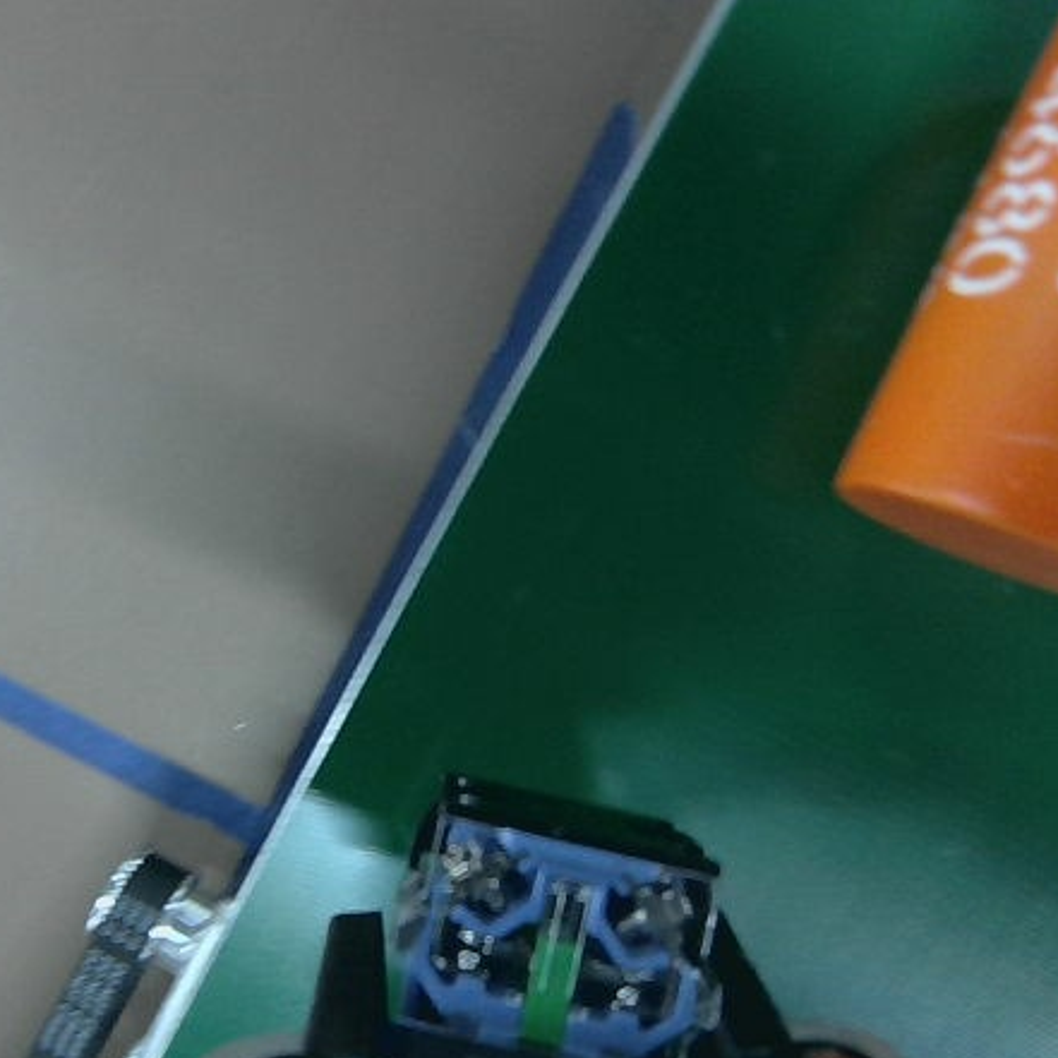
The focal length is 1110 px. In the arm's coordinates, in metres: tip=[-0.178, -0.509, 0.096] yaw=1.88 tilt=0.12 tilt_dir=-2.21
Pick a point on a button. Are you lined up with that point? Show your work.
Button: pixel (555, 946)
Going straight down, the gripper lands at: (522, 976)
Offset right in the image ≈ 0.004 m
Offset up in the image ≈ 0.012 m
Image right, in the arm's axes = (cos(yaw), sin(yaw)) = (cos(1.88), sin(1.88)) = (-0.304, 0.953)
Image up, in the arm's axes = (-sin(yaw), cos(yaw)) = (-0.953, -0.304)
Move = offset right · image right + offset up · image up = 0.004 · (-0.304, 0.953) + 0.012 · (-0.953, -0.304) = (-0.013, 0.000) m
Goal = tip + move = (-0.178, -0.509) + (-0.013, 0.000) = (-0.191, -0.509) m
Distance to move = √((-0.013)² + 0.000²) = 0.013 m
Lined up (within 0.02 m)? 0.013 < 0.02, so yes
